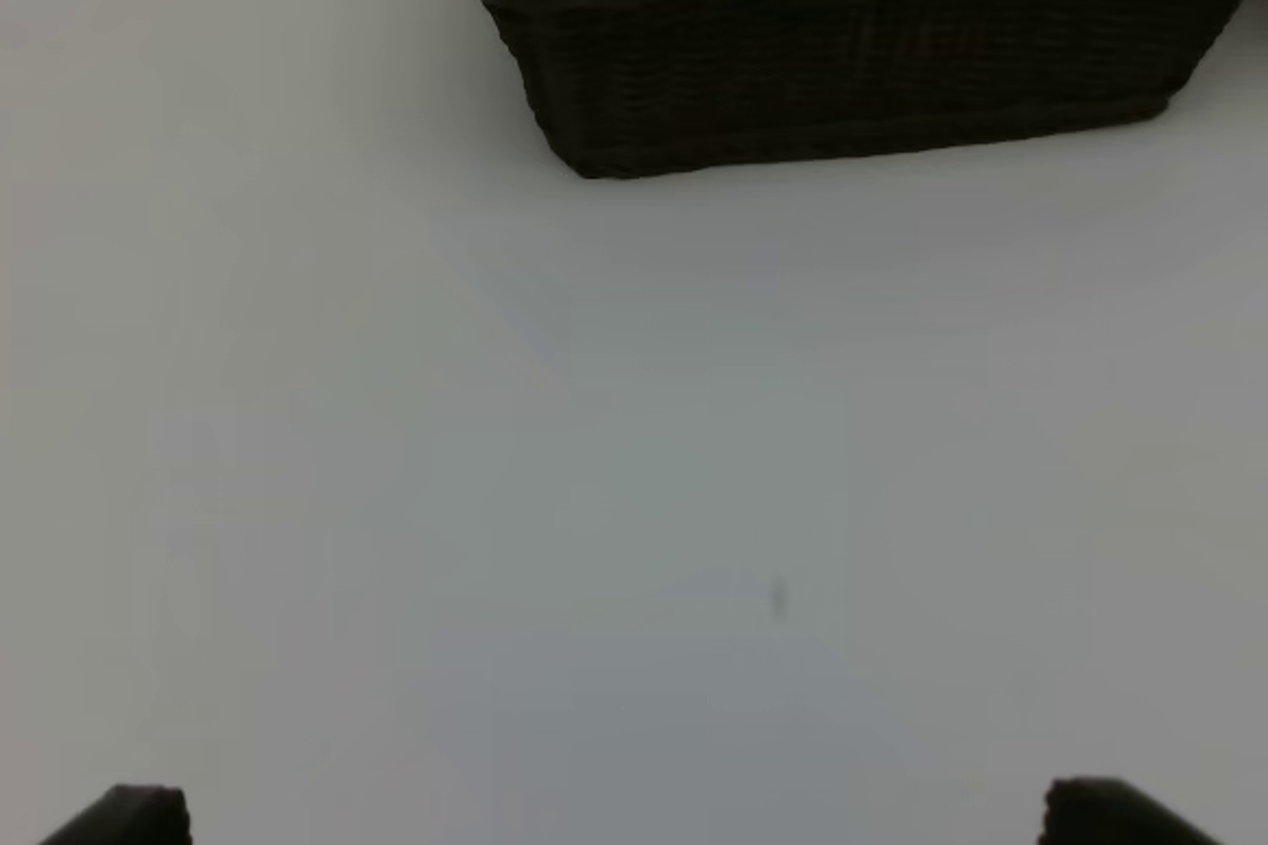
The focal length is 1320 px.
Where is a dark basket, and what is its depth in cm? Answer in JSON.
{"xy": [854, 68], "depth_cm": 46.5}
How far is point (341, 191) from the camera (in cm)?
51.2
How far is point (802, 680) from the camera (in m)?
0.384
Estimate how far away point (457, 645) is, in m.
0.396
